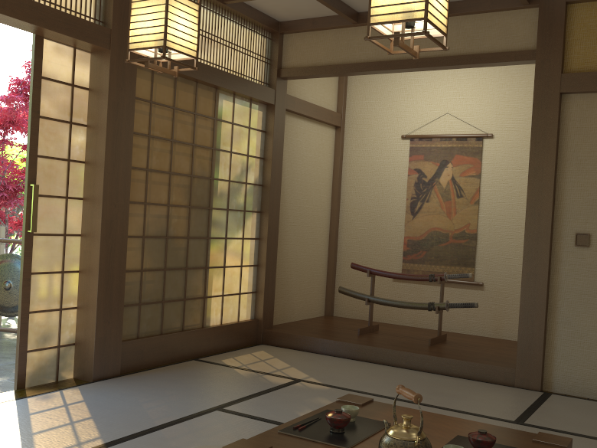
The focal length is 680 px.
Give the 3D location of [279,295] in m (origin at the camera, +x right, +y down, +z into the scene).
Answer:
(-0.19, 0.71, 6.69)

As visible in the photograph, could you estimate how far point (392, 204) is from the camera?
723 centimetres

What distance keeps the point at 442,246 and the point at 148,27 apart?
15.2 ft

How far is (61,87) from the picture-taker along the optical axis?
14.6ft

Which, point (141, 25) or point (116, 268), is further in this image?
point (116, 268)

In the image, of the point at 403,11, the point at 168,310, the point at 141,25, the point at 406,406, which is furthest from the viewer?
the point at 168,310

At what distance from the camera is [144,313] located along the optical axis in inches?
200

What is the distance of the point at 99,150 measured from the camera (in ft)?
15.0

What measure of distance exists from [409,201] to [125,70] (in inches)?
137

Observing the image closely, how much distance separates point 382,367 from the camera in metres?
5.53

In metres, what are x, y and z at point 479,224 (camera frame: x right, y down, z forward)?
(1.80, 0.00, 6.75)

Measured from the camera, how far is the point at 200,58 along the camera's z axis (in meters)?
5.49

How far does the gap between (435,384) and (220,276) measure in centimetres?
202

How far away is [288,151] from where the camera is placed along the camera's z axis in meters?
6.70

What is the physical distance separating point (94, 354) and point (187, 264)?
1170mm

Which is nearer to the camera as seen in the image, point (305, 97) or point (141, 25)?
point (141, 25)

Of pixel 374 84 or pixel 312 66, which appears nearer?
pixel 312 66

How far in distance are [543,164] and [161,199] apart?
2887mm

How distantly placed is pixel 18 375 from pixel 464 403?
2.91 meters

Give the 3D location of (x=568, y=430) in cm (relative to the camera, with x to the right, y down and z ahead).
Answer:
(161, 123, 404)

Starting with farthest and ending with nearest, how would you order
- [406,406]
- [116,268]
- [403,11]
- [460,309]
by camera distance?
1. [460,309]
2. [116,268]
3. [406,406]
4. [403,11]

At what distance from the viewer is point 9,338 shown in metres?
6.38

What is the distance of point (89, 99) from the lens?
15.2 ft
